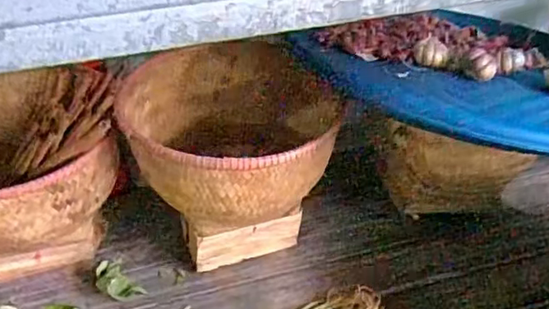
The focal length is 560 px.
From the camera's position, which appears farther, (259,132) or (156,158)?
(259,132)

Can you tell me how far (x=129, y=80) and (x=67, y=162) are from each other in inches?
5.49

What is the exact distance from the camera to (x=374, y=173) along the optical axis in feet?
2.539

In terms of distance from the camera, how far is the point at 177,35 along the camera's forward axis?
0.286 m

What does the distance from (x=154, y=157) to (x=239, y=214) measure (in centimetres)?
11.2

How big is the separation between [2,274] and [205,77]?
0.376 metres

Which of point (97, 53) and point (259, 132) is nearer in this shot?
point (97, 53)

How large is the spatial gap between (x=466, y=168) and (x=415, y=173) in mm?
66

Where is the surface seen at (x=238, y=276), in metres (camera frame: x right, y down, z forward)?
(-0.046, 0.157, 0.727)

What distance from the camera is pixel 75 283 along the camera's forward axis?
0.730 meters

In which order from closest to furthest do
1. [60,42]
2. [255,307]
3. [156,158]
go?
1. [60,42]
2. [156,158]
3. [255,307]

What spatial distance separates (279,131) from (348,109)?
0.102 m

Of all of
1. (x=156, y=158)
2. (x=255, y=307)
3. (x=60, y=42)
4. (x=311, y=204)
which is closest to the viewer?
(x=60, y=42)

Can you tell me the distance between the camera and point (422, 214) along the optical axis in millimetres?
782

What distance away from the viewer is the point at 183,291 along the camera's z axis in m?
0.709

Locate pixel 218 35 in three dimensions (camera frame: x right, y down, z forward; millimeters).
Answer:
(-29, -62, 293)

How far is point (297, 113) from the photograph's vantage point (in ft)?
2.554

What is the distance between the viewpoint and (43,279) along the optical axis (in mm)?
741

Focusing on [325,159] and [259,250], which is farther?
[259,250]

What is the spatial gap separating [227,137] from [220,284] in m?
0.203

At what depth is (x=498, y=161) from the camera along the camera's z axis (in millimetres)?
723

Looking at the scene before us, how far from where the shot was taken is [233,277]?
2.384 feet

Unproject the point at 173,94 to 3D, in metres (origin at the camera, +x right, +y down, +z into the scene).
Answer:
(-0.145, -0.085, 0.804)
